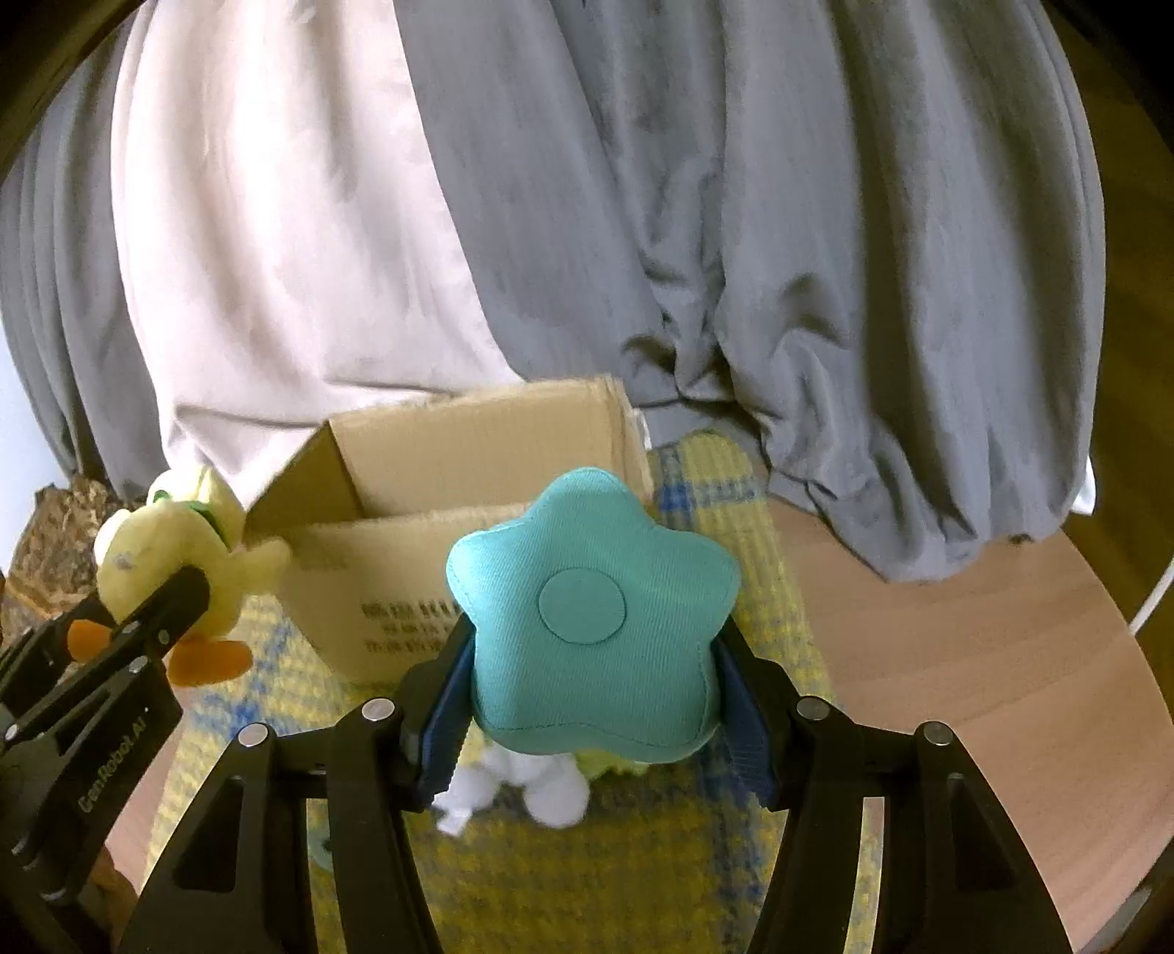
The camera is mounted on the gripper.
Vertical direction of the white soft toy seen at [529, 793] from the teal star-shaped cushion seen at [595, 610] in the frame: down
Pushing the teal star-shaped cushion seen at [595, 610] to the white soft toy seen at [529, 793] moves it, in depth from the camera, farther
